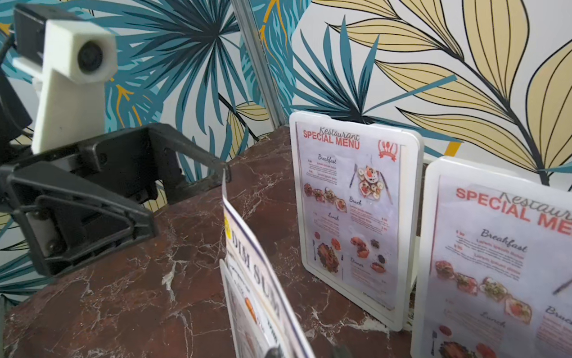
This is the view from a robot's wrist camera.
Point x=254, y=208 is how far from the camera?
616 mm
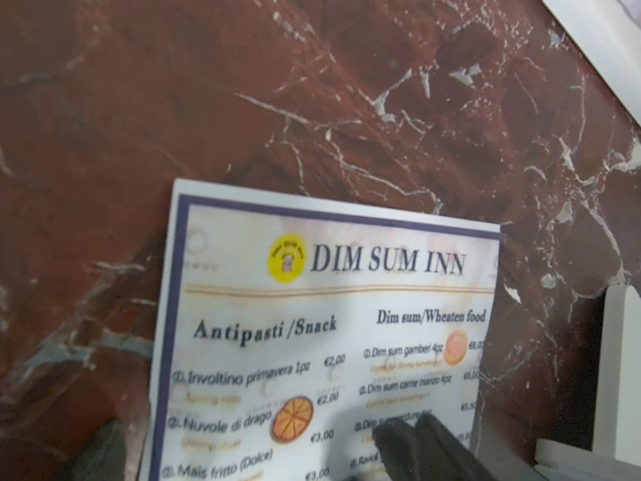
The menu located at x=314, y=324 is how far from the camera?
123 mm
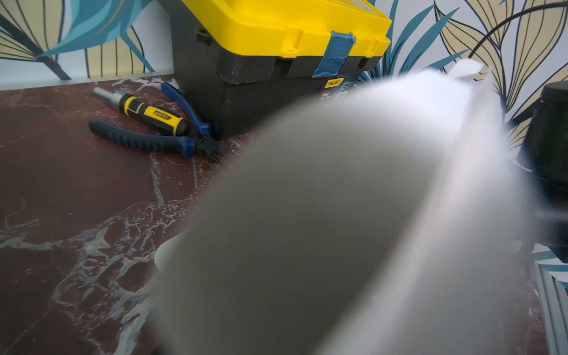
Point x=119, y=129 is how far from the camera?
227 mm
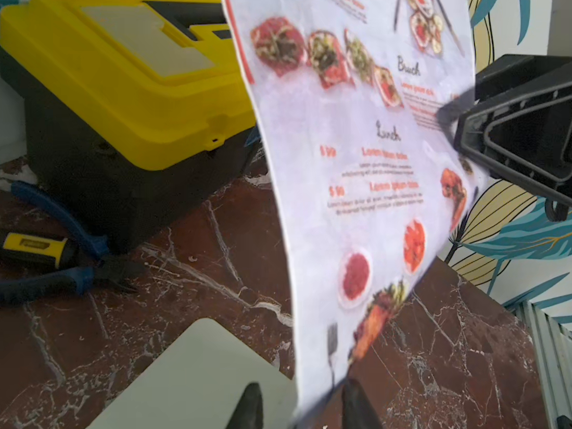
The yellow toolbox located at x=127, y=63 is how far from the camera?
258 mm
